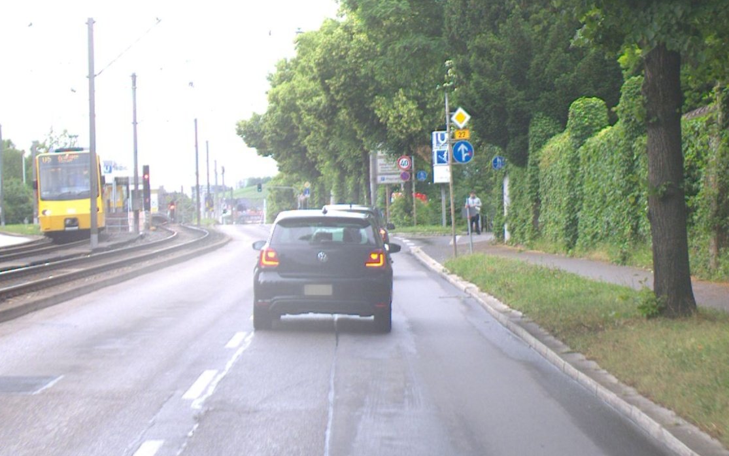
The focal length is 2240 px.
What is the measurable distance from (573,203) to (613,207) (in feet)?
26.8

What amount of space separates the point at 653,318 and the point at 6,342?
640 cm

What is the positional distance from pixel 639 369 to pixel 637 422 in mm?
2952

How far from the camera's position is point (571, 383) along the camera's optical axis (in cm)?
1808

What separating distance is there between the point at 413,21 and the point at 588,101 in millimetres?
27537

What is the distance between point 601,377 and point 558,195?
137 feet

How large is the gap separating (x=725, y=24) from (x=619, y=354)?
778 centimetres

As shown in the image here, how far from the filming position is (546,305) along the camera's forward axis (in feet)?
90.5

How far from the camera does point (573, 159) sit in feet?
185

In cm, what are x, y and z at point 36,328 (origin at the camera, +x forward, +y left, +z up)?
(2465, 362, -110)

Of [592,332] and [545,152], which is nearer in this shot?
[592,332]

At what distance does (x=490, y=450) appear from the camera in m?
13.3

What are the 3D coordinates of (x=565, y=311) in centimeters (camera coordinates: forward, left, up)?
(2544, -227, -95)

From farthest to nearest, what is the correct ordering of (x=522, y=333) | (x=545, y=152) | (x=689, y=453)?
1. (x=545, y=152)
2. (x=522, y=333)
3. (x=689, y=453)

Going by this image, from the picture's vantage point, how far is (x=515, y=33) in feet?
202

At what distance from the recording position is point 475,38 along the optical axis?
64.9 meters

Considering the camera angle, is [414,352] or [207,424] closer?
[207,424]

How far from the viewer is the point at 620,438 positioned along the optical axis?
14.1 meters

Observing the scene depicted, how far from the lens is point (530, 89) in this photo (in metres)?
60.3

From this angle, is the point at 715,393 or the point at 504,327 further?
the point at 504,327

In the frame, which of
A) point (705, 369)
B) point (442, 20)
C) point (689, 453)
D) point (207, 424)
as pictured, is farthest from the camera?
point (442, 20)

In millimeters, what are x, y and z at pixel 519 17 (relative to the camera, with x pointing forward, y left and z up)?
(63064, -4349, 5865)

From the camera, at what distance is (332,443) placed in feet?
44.6
